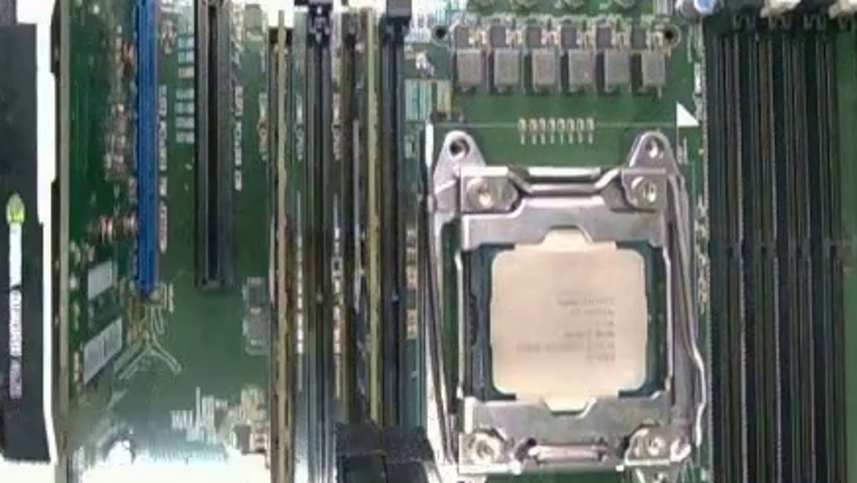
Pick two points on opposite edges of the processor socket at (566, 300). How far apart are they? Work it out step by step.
Actual size ≈ 8.2 cm
Endpoints: (566, 167), (566, 468)
Size in pixels = 468 - 167 = 301 px
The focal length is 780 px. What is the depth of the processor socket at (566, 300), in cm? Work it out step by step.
Depth = focal length * actual size / size in pixels = 780 * 8.2 / 301 = 21.2 cm
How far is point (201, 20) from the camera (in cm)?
20.9
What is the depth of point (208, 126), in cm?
21.1
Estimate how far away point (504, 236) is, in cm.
21.0
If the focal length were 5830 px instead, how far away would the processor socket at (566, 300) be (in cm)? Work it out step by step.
Depth = focal length * actual size / size in pixels = 5830 * 8.2 / 301 = 158.8 cm
